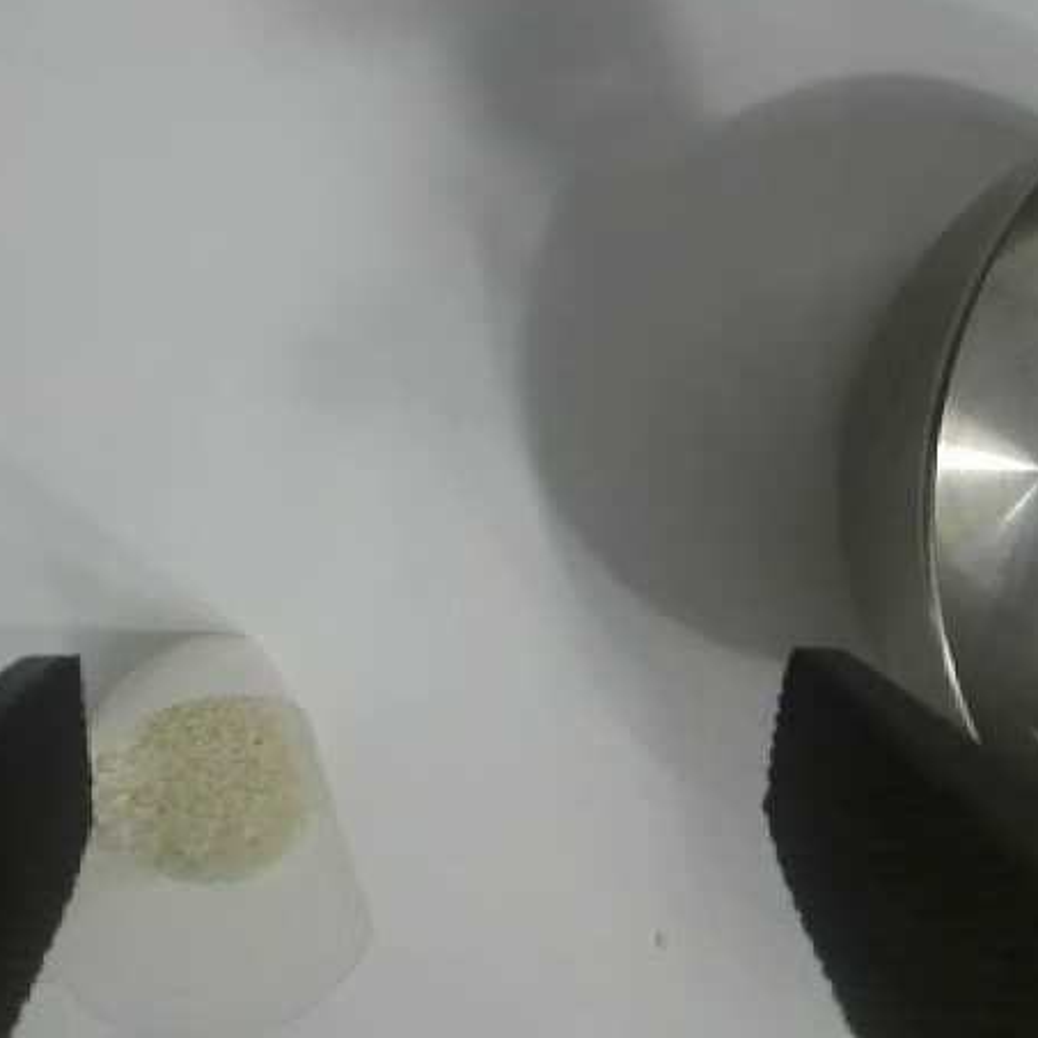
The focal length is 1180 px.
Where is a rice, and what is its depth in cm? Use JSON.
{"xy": [200, 782], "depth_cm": 30.1}
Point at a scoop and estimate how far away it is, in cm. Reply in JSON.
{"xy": [209, 858], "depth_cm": 30.4}
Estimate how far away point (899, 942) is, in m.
0.10
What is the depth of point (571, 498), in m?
0.34
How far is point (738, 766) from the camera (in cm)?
35.3
